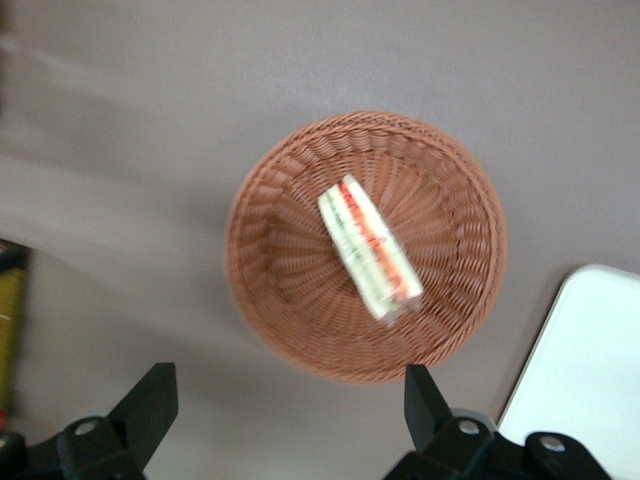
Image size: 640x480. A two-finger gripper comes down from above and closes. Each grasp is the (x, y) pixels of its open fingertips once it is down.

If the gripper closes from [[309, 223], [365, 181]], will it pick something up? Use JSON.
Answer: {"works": false, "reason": "off_balance"}

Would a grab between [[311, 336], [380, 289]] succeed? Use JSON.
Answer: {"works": false, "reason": "finger_hits_object"}

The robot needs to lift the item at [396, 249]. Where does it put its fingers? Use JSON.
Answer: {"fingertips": [[356, 303], [421, 260]]}

